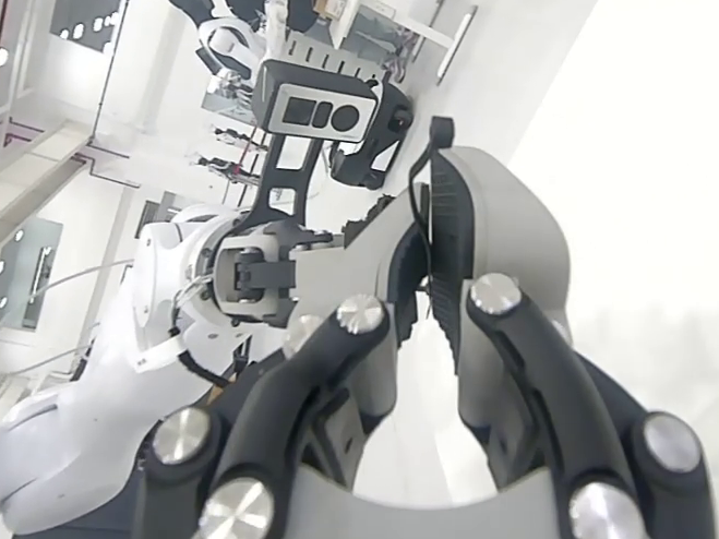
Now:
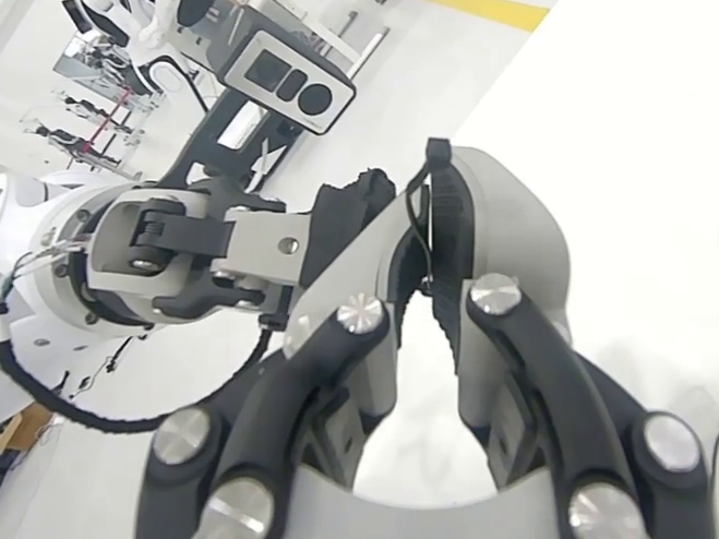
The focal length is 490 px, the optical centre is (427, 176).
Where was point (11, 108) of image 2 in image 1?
[177, 146]
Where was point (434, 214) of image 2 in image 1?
moved
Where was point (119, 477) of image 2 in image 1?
hidden
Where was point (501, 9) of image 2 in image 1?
out of view
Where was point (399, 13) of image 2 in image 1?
out of view
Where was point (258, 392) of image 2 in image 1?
on the gripper
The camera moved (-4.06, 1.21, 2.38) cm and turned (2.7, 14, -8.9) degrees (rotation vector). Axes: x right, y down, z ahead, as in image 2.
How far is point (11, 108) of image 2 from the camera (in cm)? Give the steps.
In image 1: (177, 146)
Lens distortion: small
Corrected for the turn = (177, 146) rotated by (-2.7, -14, 8.9) degrees = (10, 111)
Parallax in y = 111 − 108 = 3 px, too small to triangulate
Depth by eye ≈ 517.7 cm
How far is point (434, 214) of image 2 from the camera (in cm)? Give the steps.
In image 1: it moved, so can't triangulate
Depth by eye ≈ 11.8 cm
